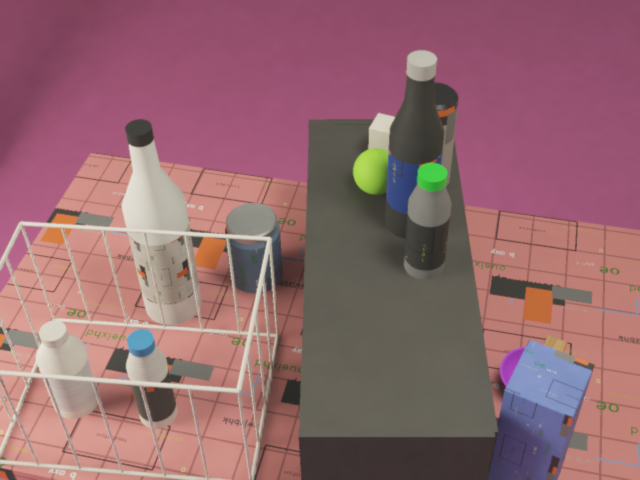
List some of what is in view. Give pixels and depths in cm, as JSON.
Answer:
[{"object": "jar", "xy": [253, 250], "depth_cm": 117.7}]

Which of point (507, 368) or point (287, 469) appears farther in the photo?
point (507, 368)

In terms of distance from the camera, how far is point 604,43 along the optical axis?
315.3cm

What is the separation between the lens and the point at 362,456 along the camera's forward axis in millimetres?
903

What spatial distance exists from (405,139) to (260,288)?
0.23 metres

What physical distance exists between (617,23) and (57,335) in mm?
2746

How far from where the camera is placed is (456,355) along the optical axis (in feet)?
3.11

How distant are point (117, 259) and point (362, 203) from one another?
39.2cm

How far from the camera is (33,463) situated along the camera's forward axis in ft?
3.46

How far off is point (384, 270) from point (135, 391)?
319mm

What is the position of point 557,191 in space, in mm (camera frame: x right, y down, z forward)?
(685, -140, 2617)

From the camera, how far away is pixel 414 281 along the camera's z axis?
102.2cm

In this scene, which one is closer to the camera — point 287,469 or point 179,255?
point 287,469

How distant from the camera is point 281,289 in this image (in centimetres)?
124.8

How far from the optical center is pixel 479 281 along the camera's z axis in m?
1.25

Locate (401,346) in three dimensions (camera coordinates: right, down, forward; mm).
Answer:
(86, 112, 956)

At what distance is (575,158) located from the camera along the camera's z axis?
107.07 inches

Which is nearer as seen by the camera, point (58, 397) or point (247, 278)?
point (58, 397)
